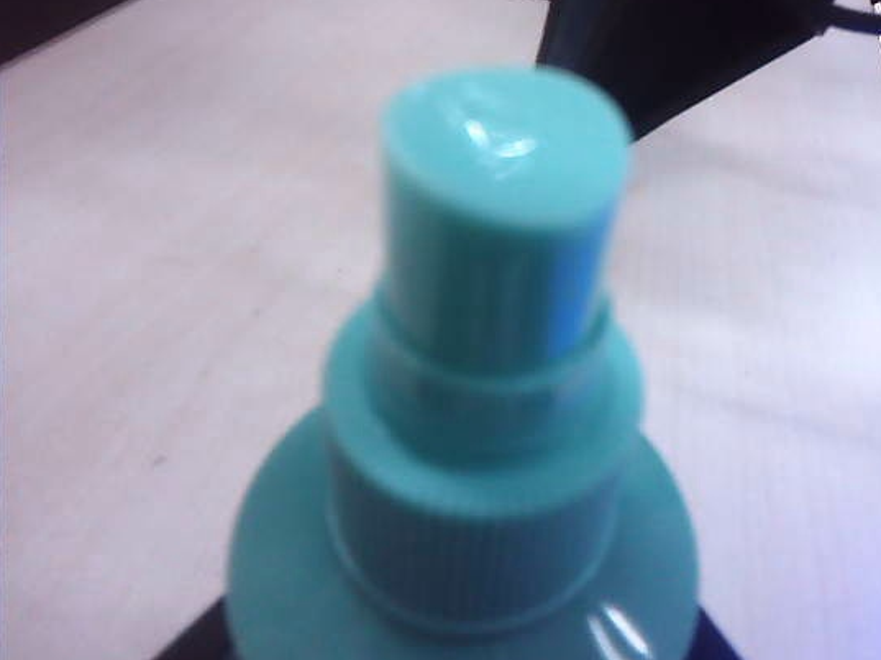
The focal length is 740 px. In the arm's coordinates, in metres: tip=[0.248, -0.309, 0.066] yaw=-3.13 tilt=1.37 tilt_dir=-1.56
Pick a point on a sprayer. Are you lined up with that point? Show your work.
Sprayer: at (497, 263)
Spot straight below the gripper: (462, 579)
Error right in the picture ≈ 0.003 m
Error up in the picture ≈ -0.003 m
Picture right, in the arm's axes = (cos(yaw), sin(yaw)) = (cos(-3.13), sin(-3.13)) = (-1.000, -0.012)
Picture up, in the arm's axes = (-sin(yaw), cos(yaw)) = (0.012, -1.000)
Move = error right · picture right + error up · picture up = 0.003 · (-1.000, -0.012) + (-0.003) · (0.012, -1.000) = (-0.003, 0.003) m
New position = tip + move = (0.248, -0.309) + (-0.003, 0.003) = (0.245, -0.306) m
Distance to move = √((-0.003)² + 0.003²) = 0.004 m
Lined up (within 0.02 m)? 0.004 < 0.02, so yes
